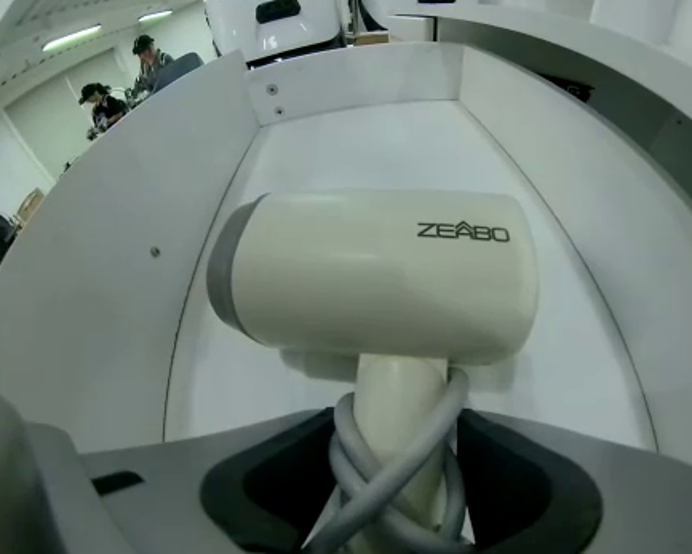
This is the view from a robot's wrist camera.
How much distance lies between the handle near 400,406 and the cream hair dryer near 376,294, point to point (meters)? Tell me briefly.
Estimated: 0.04 m.
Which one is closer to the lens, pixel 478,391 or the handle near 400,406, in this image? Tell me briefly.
The handle near 400,406 is in front.
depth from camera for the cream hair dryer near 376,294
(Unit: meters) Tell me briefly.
Looks like 0.08 m.
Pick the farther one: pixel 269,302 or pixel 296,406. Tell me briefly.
The farther one is pixel 296,406.
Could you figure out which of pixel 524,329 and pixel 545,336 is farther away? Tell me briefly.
Pixel 545,336 is further.
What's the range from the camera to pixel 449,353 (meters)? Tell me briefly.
It's 0.08 m away.
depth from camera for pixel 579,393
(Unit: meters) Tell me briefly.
Somewhere near 0.09 m.
